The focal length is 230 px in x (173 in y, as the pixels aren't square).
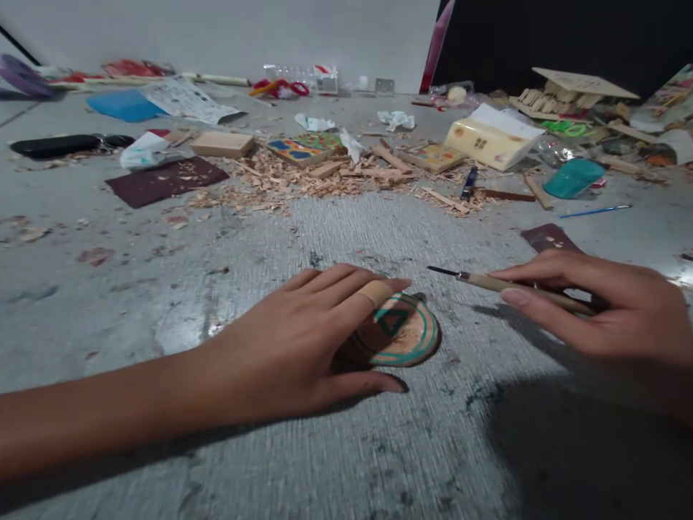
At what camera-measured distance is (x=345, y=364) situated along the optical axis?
0.650 ft

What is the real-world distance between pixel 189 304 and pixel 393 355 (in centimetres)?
19.0

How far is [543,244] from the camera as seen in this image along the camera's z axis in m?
0.261

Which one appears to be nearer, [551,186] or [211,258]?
[211,258]

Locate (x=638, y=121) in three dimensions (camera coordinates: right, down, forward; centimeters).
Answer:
(88.9, -56.8, 55.0)

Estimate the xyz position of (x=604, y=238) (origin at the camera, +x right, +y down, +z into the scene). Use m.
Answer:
(0.370, -0.041, 0.272)

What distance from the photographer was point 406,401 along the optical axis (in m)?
0.175

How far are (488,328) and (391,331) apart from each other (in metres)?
0.098

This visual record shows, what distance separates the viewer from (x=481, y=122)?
361 millimetres

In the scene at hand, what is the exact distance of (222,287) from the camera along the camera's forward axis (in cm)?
24.9

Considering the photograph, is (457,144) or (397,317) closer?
(397,317)

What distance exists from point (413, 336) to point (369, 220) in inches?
7.50

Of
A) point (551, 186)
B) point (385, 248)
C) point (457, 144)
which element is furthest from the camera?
point (457, 144)

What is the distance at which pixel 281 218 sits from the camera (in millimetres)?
307

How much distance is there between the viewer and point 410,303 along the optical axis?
8.16 inches

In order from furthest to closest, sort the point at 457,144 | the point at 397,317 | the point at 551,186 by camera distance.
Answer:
the point at 457,144 → the point at 551,186 → the point at 397,317

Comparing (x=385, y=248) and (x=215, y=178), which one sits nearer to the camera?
(x=385, y=248)

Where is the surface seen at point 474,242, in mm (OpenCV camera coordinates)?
(164, -30, 274)

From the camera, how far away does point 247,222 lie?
0.304m

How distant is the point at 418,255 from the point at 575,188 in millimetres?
314

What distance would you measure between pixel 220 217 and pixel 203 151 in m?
0.172

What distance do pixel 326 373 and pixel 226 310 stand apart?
0.418 feet

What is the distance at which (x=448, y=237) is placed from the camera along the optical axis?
280mm
